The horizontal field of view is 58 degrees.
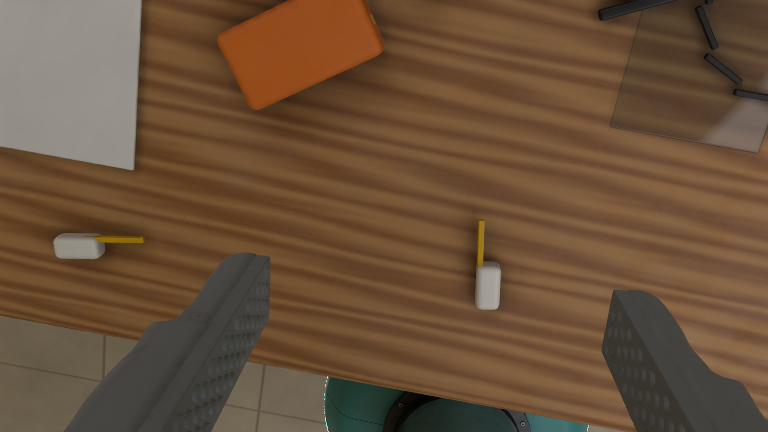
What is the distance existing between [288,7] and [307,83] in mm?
45

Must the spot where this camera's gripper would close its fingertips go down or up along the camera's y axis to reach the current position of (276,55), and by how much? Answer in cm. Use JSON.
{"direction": "up", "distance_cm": 11.6}

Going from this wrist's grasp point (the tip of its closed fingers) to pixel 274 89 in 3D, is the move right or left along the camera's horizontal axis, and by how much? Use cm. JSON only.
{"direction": "left", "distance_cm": 7.9}

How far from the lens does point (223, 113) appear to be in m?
0.454

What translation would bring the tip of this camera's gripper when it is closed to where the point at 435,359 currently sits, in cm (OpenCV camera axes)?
(2.5, 8.3, 33.4)

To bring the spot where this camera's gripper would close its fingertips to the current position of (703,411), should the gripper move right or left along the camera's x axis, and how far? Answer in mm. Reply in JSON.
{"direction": "right", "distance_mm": 41}

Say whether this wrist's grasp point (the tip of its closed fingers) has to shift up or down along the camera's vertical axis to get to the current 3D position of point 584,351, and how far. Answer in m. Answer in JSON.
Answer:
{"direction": "down", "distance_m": 0.075}

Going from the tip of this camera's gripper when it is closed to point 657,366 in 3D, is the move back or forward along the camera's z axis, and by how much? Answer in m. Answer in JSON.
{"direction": "back", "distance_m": 0.038}

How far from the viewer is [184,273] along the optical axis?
49.4cm

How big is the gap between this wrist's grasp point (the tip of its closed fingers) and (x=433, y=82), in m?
0.291

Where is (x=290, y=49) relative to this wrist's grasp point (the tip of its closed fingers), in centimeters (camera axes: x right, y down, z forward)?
(-6.8, -11.9, 24.0)

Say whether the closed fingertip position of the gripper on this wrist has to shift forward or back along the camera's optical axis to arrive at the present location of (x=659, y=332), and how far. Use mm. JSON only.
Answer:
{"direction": "back", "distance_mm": 26}

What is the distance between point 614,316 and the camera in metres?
0.158

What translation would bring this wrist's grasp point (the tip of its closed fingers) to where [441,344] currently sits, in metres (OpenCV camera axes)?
(0.029, 0.071, 0.330)

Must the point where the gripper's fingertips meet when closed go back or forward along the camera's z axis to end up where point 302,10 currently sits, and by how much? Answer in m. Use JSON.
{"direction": "forward", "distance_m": 0.233}

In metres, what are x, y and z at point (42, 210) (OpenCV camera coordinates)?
(-0.241, -0.004, 0.486)

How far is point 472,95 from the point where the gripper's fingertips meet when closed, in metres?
0.291

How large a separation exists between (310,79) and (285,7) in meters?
0.043

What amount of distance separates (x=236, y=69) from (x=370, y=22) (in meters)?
0.085

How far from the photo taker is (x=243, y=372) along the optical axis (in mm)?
1359
